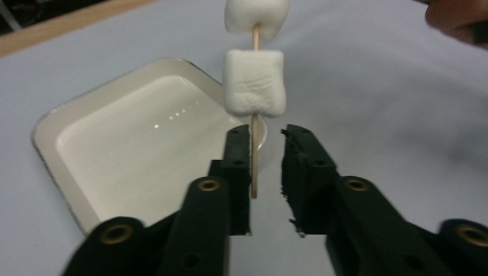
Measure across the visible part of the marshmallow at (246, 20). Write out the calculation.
Actual size: about 2.6 cm
Edges: (225, 20), (283, 20)
Size in the image = 283 - 225 = 58 px
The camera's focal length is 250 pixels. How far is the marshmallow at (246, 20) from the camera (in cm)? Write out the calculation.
Distance from the camera = focal length * actual size / size in the image = 250 * 2.6 / 58 = 11.2 cm
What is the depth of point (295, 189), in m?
0.08
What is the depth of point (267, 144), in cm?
21.8
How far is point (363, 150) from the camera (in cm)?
21.6
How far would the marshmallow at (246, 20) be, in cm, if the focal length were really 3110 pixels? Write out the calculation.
Distance from the camera = focal length * actual size / size in the image = 3110 * 2.6 / 58 = 139.4 cm
